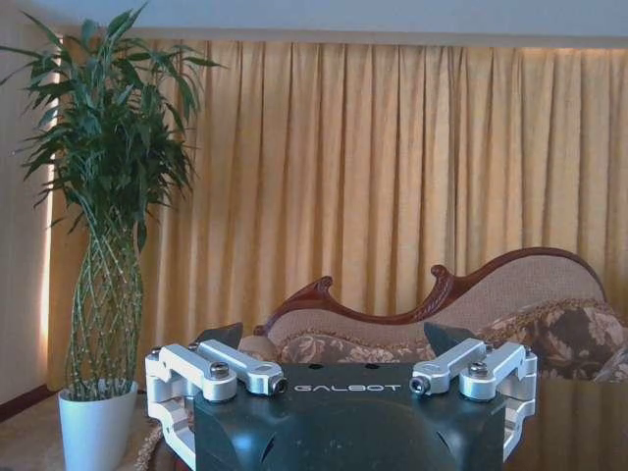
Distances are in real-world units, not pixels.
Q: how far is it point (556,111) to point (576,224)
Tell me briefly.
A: About 0.73 meters apart.
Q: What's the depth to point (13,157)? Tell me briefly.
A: It's 2.18 meters away.
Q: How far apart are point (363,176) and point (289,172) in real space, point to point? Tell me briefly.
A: It's about 0.47 meters.
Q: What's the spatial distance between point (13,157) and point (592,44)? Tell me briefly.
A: Around 3.51 meters.
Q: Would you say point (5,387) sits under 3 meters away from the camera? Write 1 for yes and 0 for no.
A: 1
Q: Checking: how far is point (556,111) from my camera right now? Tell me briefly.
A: It's about 2.45 meters away.
